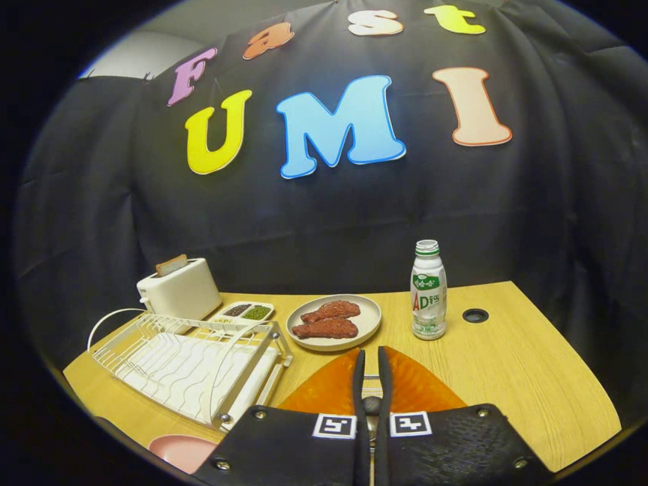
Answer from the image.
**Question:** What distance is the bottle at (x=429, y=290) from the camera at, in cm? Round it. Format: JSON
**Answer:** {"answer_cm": 35}

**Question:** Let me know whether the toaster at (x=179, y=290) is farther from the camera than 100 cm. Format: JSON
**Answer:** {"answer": false}

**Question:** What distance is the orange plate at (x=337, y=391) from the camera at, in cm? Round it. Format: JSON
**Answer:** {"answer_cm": 9}

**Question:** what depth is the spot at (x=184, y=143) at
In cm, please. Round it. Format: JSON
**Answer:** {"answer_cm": 76}

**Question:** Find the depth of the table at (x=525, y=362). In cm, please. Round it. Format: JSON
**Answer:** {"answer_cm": 23}

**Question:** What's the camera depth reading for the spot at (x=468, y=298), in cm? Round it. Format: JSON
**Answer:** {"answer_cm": 50}

